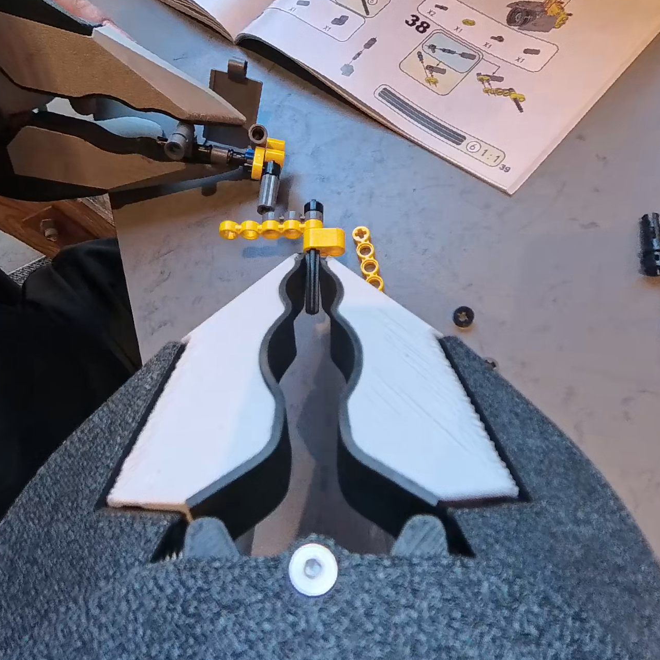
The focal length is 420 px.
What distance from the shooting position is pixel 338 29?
203mm

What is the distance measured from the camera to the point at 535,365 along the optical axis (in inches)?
5.99

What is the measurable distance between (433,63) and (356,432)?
196 mm

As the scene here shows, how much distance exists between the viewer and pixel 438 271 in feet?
0.554

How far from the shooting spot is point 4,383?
21.1 cm

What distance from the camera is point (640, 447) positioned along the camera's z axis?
0.457 ft

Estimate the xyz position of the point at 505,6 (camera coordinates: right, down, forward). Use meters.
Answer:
(0.087, -0.163, 0.199)

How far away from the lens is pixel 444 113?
0.621 feet

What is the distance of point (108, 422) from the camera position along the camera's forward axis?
0.249ft

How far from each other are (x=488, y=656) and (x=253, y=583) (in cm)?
2.7

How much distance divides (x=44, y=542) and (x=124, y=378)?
25.0 cm

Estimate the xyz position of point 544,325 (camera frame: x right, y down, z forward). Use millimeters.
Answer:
(78, -3, 155)

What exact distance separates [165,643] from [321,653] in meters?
0.017

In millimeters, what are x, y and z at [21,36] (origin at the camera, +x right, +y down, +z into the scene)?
(-117, -113, 147)

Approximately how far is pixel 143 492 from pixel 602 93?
225 millimetres

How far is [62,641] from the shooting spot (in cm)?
4.7

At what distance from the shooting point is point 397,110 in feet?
0.628
